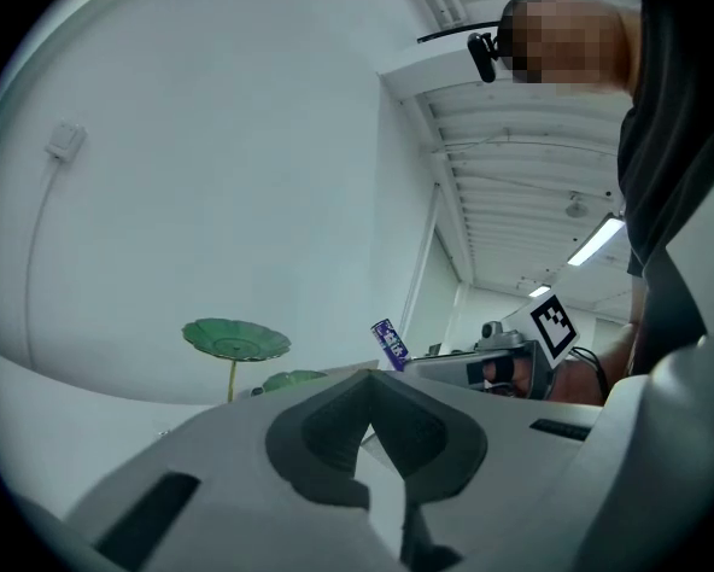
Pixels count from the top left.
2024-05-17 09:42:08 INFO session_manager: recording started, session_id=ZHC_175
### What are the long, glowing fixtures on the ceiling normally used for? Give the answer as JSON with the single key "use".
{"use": "lighting a room"}

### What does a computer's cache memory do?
It keeps frequently used data close to the processor so that it can be reached faster.

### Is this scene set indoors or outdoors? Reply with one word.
Indoors

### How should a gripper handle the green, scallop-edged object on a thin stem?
Grip it gently by the stem so that the wide green top doesn't bend or get damaged.

### At what distance from the camera does the spot at [402, 168] appear? [inches]
The depth is 42.5 inches.

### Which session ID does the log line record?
The session ID is ZHC_175.

